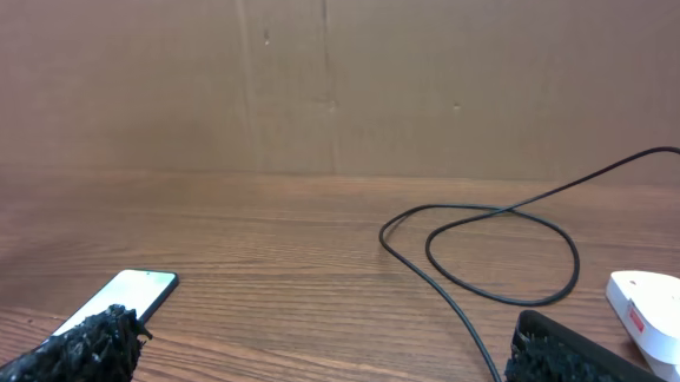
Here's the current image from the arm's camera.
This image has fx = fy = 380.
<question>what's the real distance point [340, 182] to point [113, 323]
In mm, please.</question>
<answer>550 mm</answer>
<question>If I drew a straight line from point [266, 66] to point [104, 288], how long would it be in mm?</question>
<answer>393 mm</answer>
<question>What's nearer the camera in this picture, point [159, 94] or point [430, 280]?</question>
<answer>Point [430, 280]</answer>
